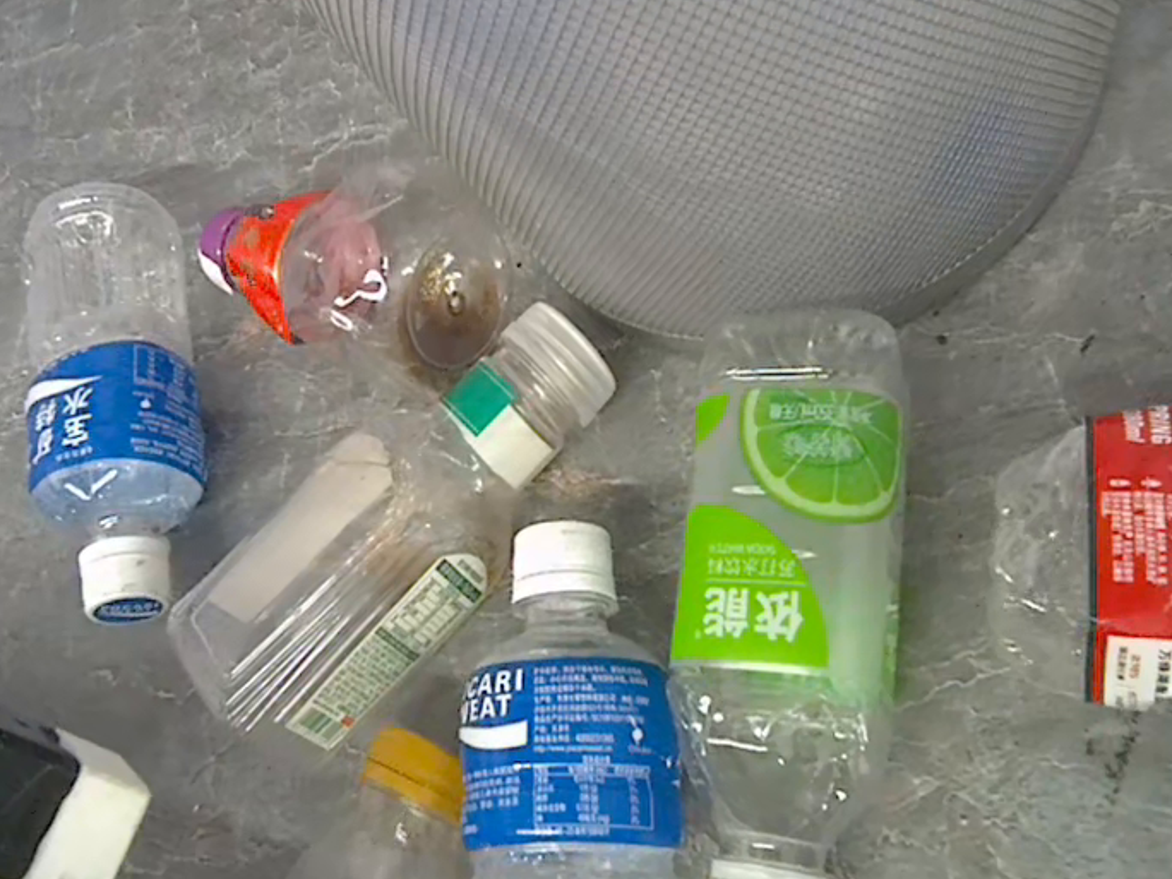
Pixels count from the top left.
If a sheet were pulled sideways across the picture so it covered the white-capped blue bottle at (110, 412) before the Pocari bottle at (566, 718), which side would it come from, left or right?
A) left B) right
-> A) left
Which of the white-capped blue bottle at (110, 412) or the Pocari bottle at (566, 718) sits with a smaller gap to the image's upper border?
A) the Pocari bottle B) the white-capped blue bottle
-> B) the white-capped blue bottle
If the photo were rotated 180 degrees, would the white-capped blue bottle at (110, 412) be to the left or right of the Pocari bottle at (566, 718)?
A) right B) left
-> A) right
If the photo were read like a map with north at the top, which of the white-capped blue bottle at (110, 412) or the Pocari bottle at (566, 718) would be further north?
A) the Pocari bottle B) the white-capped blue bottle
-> B) the white-capped blue bottle
